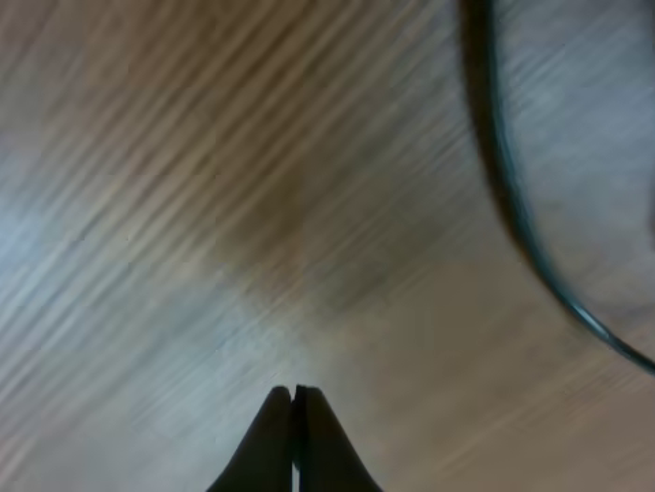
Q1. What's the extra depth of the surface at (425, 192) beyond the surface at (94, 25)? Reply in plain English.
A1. The surface at (425, 192) is 0.032m farther back.

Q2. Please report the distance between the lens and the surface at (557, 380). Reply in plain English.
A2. Looks like 0.152m.

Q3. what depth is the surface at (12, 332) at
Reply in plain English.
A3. Depth: 0.095m.

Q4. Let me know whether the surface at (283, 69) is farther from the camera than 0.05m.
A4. Yes.

